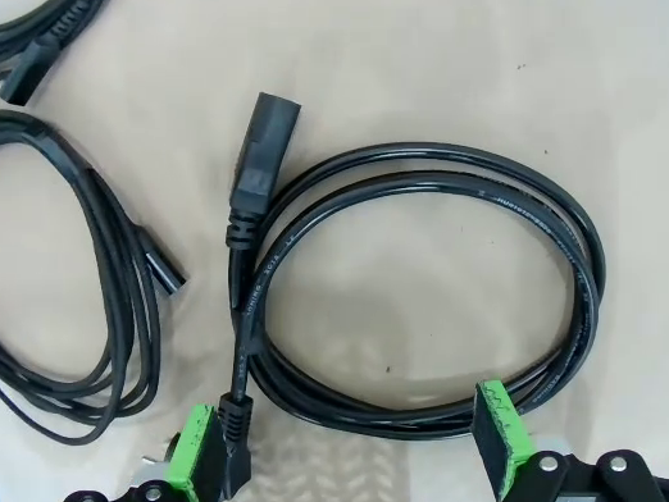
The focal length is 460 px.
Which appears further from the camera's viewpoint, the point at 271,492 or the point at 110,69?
the point at 271,492

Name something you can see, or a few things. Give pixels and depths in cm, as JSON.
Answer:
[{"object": "chunky plug", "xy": [263, 151], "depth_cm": 16.3}]

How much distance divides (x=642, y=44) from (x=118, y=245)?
250 mm

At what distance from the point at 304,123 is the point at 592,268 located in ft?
0.470

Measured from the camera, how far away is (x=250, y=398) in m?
0.196

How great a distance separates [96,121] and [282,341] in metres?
0.131

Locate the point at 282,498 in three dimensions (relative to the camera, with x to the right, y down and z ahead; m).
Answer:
(-0.030, 0.139, 0.233)

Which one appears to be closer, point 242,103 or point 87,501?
point 87,501

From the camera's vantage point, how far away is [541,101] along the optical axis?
0.569ft

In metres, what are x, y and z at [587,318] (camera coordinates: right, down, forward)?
(0.112, 0.030, 0.183)

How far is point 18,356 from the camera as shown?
217 millimetres

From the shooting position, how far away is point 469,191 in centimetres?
17.5

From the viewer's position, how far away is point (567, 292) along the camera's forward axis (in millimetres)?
195

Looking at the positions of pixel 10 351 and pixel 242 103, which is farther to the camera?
pixel 10 351

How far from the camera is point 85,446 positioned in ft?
0.761

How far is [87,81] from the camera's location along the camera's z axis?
0.178 m

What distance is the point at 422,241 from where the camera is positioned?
19.1 cm

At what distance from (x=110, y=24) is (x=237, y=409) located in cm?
17.9
